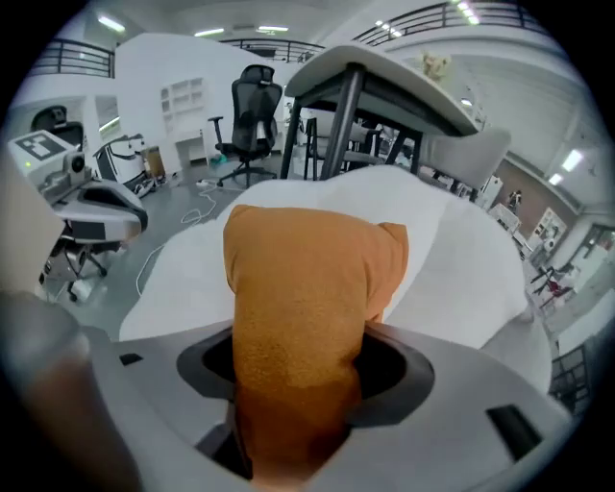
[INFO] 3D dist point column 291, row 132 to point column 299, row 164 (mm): 1213
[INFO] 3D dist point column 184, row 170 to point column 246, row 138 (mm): 2163
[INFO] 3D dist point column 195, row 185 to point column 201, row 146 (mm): 1995
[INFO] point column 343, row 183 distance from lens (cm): 24.3
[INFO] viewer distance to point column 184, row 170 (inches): 83.6
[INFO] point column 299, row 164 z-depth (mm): 1758
